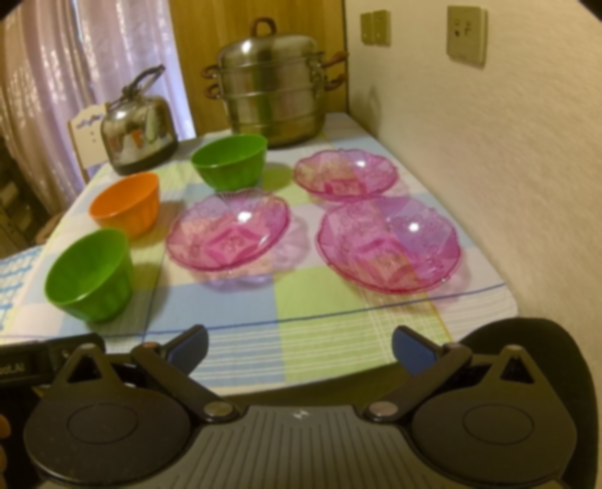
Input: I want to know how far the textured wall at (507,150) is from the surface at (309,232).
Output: around 30 cm
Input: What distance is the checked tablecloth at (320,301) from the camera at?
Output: around 32 cm
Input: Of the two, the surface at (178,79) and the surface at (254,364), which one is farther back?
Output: the surface at (178,79)
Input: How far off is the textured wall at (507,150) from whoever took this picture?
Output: around 26 cm
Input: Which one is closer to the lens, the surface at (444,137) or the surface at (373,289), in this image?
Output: the surface at (373,289)
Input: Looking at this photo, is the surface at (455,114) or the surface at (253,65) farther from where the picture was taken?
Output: the surface at (253,65)
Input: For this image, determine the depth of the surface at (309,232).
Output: around 41 cm
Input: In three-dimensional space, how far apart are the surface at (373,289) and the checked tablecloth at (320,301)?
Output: around 6 cm
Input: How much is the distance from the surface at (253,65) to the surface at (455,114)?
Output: around 42 cm
